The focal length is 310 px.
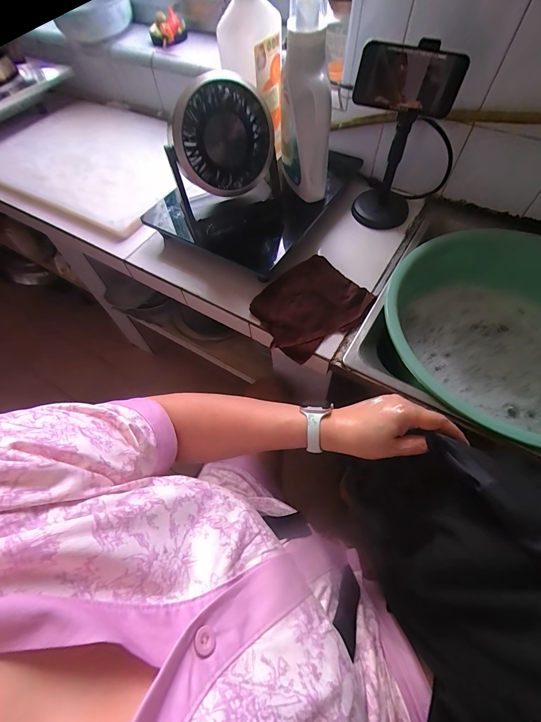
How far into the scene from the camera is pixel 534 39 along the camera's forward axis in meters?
0.434

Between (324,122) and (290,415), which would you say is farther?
(324,122)

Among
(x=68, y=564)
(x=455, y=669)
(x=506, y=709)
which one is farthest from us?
(x=455, y=669)

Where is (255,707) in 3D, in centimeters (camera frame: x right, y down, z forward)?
(-0.9, 20.2, 18.3)

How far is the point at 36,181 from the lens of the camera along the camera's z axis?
0.764m

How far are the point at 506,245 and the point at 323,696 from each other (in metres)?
0.709

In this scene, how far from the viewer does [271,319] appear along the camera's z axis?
1.632 ft

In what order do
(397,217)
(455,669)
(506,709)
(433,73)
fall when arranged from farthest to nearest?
(397,217), (433,73), (455,669), (506,709)

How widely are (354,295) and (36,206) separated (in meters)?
0.748

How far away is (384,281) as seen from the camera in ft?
1.830

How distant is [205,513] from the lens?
28.6 centimetres

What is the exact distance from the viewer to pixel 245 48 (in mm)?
508

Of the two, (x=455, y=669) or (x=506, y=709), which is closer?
(x=506, y=709)

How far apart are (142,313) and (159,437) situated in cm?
76.2

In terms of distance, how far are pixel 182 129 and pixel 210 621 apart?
1.805 feet

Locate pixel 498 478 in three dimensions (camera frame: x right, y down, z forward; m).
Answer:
(0.220, 0.113, 0.302)

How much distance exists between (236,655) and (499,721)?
0.247m

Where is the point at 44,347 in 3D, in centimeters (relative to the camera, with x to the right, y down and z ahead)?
(-116.8, -6.8, 162.1)

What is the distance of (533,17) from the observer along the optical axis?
1.377ft

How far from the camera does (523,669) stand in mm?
253

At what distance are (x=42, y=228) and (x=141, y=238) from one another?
0.938 feet

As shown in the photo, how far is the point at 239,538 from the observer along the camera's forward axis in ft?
0.906

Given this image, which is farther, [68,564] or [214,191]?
[214,191]
